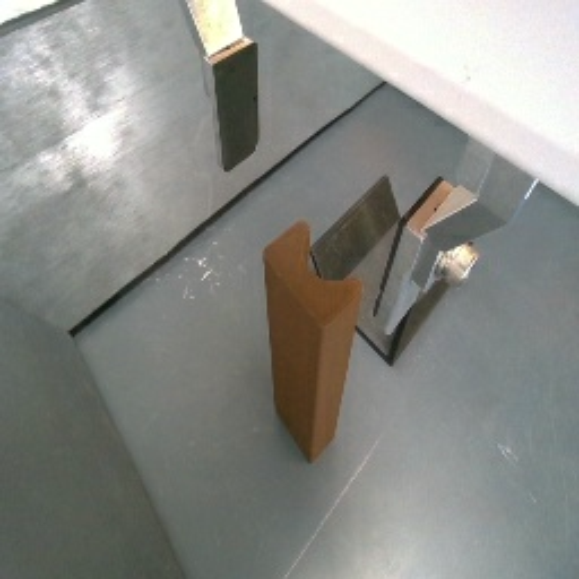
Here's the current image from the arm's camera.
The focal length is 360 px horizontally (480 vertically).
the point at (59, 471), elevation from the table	48 mm
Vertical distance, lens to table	288 mm
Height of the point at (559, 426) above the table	0 mm
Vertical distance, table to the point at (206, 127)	56 mm
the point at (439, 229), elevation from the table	216 mm
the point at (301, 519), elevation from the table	0 mm
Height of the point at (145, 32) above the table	120 mm
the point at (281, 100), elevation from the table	42 mm
